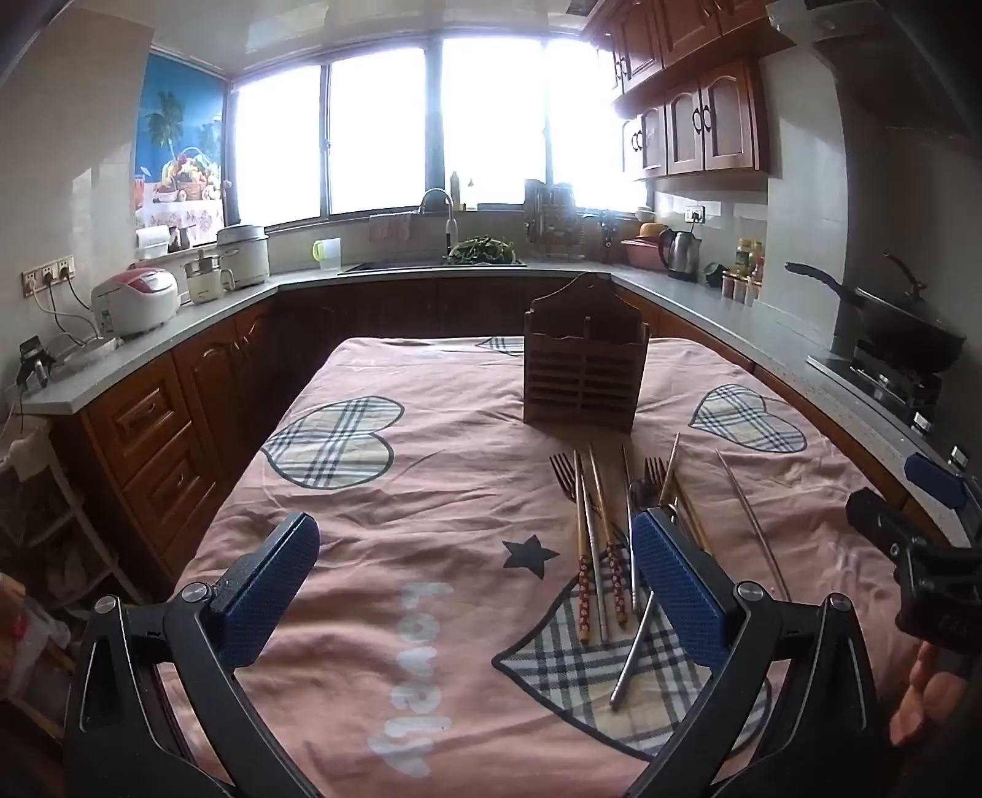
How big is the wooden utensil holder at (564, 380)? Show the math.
True size ≈ 19.0 cm
Opposite edges: (578, 423), (592, 273)
Size in pixels = √((592 - 578)² + (423 - 273)²) = 151 px
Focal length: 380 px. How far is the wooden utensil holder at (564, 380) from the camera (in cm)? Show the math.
Depth = focal length × true size / size in pixels = 380 × 19.0 / 151 = 47.8 cm
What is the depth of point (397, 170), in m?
1.90
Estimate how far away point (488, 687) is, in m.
0.18
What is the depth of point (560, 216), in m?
1.68
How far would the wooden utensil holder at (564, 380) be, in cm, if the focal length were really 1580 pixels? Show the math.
Depth = focal length × true size / size in pixels = 1580 × 19.0 / 151 = 198.8 cm
